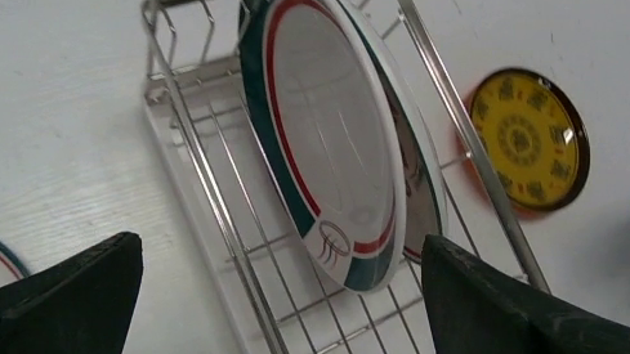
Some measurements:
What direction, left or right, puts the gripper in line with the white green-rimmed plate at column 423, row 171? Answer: The white green-rimmed plate at column 423, row 171 is positioned to the gripper's right.
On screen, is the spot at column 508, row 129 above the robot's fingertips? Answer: Yes.
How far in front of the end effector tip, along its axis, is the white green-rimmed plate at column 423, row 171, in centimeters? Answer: Counting only the direction the gripper points, the white green-rimmed plate at column 423, row 171 is ahead of the jaw tips by 6.8 cm.
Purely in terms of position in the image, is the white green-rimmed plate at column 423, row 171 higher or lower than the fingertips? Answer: In the image, the white green-rimmed plate at column 423, row 171 appears higher than the fingertips.
